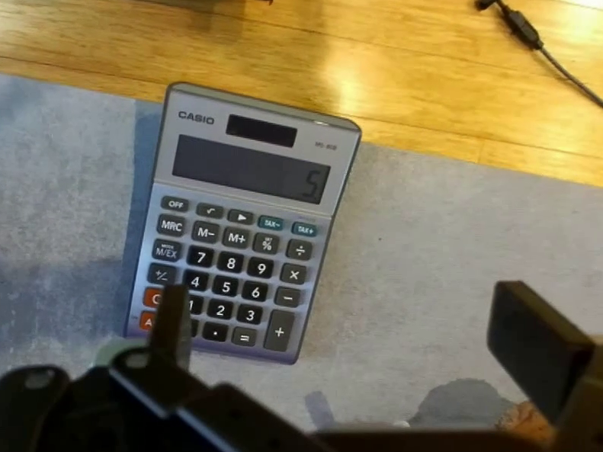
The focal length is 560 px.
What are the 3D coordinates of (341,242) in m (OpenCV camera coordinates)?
(0.023, 0.010, 0.336)

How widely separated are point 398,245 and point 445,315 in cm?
5.6

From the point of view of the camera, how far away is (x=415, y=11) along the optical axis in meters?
0.326

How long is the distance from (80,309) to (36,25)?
0.510ft

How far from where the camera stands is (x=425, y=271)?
351 mm

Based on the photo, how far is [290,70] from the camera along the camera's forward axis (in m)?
0.315

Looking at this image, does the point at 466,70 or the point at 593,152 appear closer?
the point at 466,70

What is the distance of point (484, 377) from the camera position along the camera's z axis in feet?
1.232

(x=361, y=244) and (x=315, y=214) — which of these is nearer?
(x=315, y=214)

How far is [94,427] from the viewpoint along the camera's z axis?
0.107 m

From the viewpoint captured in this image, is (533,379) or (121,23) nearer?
(533,379)

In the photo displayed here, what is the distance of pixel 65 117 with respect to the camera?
28.9 cm

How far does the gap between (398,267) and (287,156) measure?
0.103 meters

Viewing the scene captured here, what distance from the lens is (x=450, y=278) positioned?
0.356 meters

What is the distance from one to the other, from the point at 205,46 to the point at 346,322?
18.1 centimetres

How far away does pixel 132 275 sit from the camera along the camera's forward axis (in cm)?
31.1

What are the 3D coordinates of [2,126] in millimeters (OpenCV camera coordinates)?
(-158, -53, 282)

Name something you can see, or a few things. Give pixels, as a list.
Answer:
- cable [590, 97]
